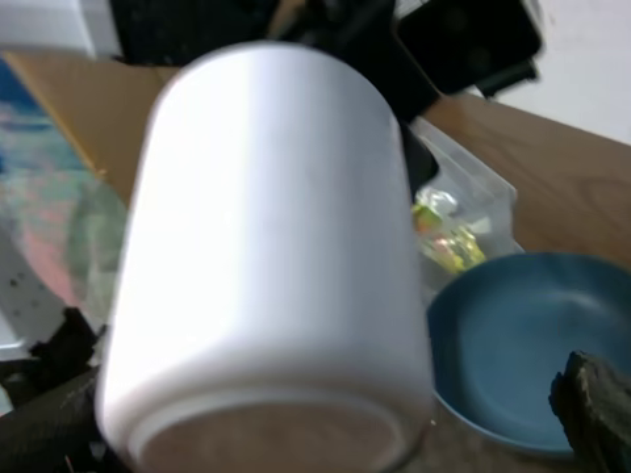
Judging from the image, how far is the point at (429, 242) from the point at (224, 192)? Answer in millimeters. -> 478 millimetres
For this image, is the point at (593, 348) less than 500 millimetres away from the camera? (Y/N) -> Y
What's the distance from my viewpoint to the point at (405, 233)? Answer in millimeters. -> 88 millimetres
